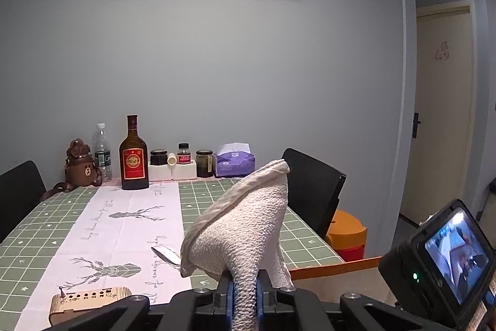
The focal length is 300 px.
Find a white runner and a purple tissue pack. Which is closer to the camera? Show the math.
White runner: at (106, 248), depth ≈ 57.1 cm
Purple tissue pack: at (233, 159), depth ≈ 110.2 cm
Comparison: 57.1 < 110.2
Closer to the camera: white runner
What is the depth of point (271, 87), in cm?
112.5
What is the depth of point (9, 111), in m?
0.860
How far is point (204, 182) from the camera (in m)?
1.041
